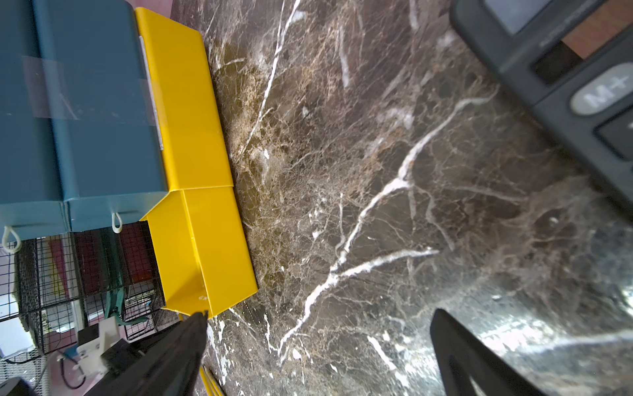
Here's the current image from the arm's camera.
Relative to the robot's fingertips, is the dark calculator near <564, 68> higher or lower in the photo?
Higher
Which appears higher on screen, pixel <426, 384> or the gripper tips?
The gripper tips
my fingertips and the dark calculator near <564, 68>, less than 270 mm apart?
Yes
